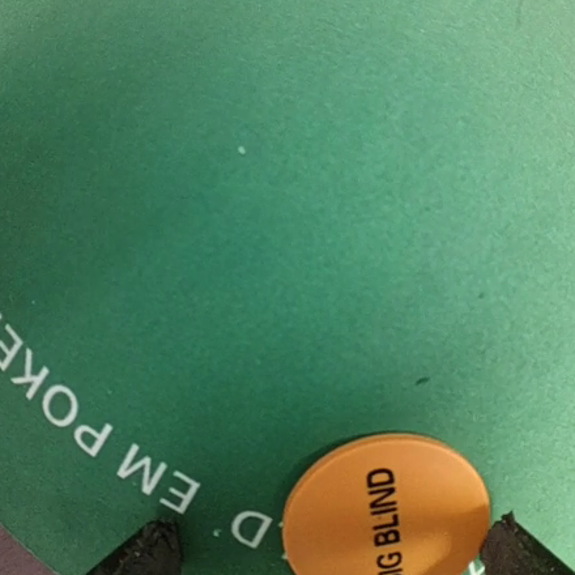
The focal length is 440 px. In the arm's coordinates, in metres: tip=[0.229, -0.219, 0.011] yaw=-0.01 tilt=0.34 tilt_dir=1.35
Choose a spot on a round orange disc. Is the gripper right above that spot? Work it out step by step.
Round orange disc: at (387, 519)
Spot straight below the gripper: (332, 546)
Gap right in the image ≈ 0.013 m
Gap up in the image ≈ 0.008 m
Image right, in the arm's axes = (cos(yaw), sin(yaw)) = (cos(-0.01), sin(-0.01)) = (1.000, -0.010)
Image up, in the arm's axes = (-sin(yaw), cos(yaw)) = (0.010, 1.000)
Move = gap right * image right + gap up * image up = 0.013 * (1.000, -0.010) + 0.008 * (0.010, 1.000) = (0.013, 0.008) m
Target = tip + move = (0.229, -0.219) + (0.013, 0.008) = (0.242, -0.211) m
Distance to move = sqrt(0.013^2 + 0.008^2) = 0.015 m
Lined up (within 0.02 m)? 0.015 < 0.02, so yes
